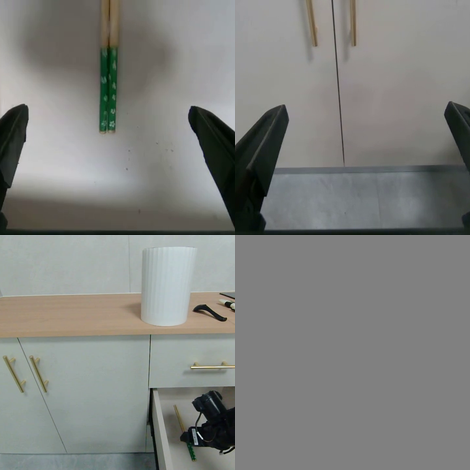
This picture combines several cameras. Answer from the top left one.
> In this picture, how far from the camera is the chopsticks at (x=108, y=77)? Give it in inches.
7 in
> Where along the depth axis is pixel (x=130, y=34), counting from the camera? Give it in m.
0.18 m
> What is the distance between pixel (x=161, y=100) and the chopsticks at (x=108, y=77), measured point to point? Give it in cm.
5 cm
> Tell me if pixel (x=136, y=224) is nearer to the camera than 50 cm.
yes
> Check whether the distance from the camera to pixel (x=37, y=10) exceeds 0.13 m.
yes
